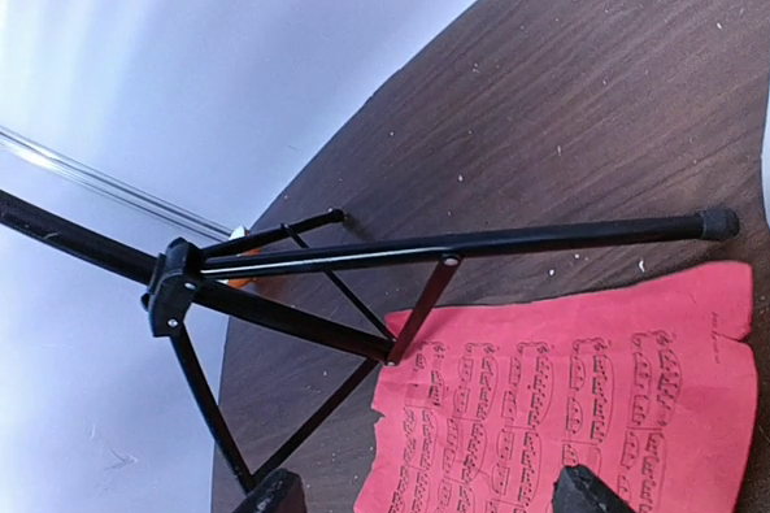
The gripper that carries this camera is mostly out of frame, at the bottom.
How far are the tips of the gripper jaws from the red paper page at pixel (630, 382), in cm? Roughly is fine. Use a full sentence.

The gap from the gripper tips to the red paper page at pixel (630, 382) is around 18 centimetres.

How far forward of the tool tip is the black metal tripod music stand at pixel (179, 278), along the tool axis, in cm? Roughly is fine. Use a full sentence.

The axial distance from the jaws to the black metal tripod music stand at pixel (179, 278) is 14 centimetres.

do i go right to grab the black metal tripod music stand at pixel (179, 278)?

No.

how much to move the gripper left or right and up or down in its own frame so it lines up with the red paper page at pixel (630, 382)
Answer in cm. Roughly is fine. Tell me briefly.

You'd move 12 centimetres to the right and 7 centimetres down.

